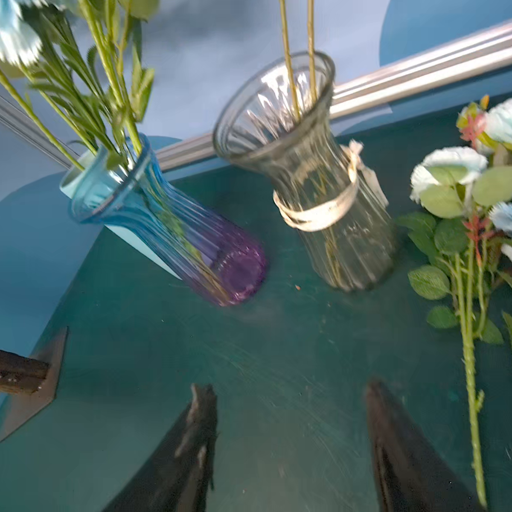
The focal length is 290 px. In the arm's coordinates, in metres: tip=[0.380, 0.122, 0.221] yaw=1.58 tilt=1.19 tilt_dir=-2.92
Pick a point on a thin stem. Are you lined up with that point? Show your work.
Thin stem: at (289, 65)
Where the gripper would land if lowered vertically: (401, 456)
Gap right in the picture ≈ 0.007 m, after correcting for the viewing angle (in raw pixels, the point is left of the landing spot)
Gap up in the picture ≈ 0.211 m
Picture right, in the arm's axes = (cos(yaw), sin(yaw)) = (cos(1.58), sin(1.58)) = (-0.009, 1.000)
Picture up, in the arm's axes = (-sin(yaw), cos(yaw)) = (-1.000, -0.009)
Move = gap right × picture right + gap up × picture up = 0.007 × (-0.009, 1.000) + 0.211 × (-1.000, -0.009) = (-0.211, 0.005) m
Goal = tip + move = (0.380, 0.122) + (-0.211, 0.005) = (0.169, 0.127) m
Distance to move = √((-0.211)² + 0.005²) = 0.211 m
Lined up (within 0.02 m)? 0.211 ≥ 0.02, so no
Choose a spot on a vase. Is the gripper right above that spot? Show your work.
Vase: at (280, 143)
Where the gripper would land if lowered vertically: (401, 456)
Gap right in the picture ≈ -0.005 m
Gap up in the picture ≈ 0.143 m
Picture right, in the arm's axes = (cos(yaw), sin(yaw)) = (cos(1.58), sin(1.58)) = (-0.009, 1.000)
Picture up, in the arm's axes = (-sin(yaw), cos(yaw)) = (-1.000, -0.009)
Move = gap right × picture right + gap up × picture up = -0.005 × (-0.009, 1.000) + 0.143 × (-1.000, -0.009) = (-0.143, -0.006) m
Goal = tip + move = (0.380, 0.122) + (-0.143, -0.006) = (0.237, 0.116) m
Distance to move = √((-0.143)² + (-0.006)²) = 0.143 m
Lined up (within 0.02 m)? 0.143 ≥ 0.02, so no
